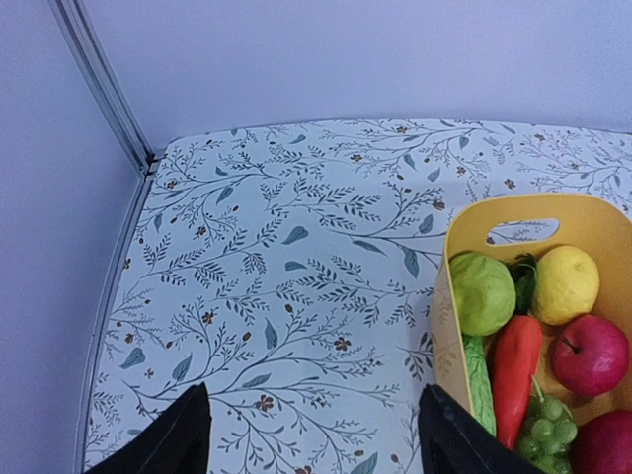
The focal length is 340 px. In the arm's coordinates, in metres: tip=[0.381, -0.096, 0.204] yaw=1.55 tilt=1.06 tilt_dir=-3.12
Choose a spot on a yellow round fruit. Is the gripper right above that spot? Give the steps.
Yellow round fruit: at (567, 280)
Where the gripper would land: (332, 427)
Gap right in the image ≈ 0.216 m
Gap up in the image ≈ 0.093 m
Image right, in the arm's axes = (cos(yaw), sin(yaw)) = (cos(1.55), sin(1.55)) = (0.021, 1.000)
Image up, in the arm's axes = (-sin(yaw), cos(yaw)) = (-1.000, 0.021)
Move = gap right × image right + gap up × image up = 0.216 × (0.021, 1.000) + 0.093 × (-1.000, 0.021) = (-0.088, 0.218) m
New position = tip + move = (0.381, -0.096) + (-0.088, 0.218) = (0.293, 0.122) m
Distance to move = √((-0.088)² + 0.218²) = 0.235 m
Lined up (within 0.02 m)? 0.235 ≥ 0.02, so no
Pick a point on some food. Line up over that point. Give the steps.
Food: at (481, 280)
Where the gripper would land: (332, 427)
Gap right in the image ≈ 0.123 m
Gap up in the image ≈ 0.098 m
Image right, in the arm's axes = (cos(yaw), sin(yaw)) = (cos(1.55), sin(1.55)) = (0.021, 1.000)
Image up, in the arm's axes = (-sin(yaw), cos(yaw)) = (-1.000, 0.021)
Move = gap right × image right + gap up × image up = 0.123 × (0.021, 1.000) + 0.098 × (-1.000, 0.021) = (-0.095, 0.125) m
New position = tip + move = (0.381, -0.096) + (-0.095, 0.125) = (0.286, 0.029) m
Distance to move = √((-0.095)² + 0.125²) = 0.157 m
Lined up already (within 0.02 m)? 0.157 ≥ 0.02, so no
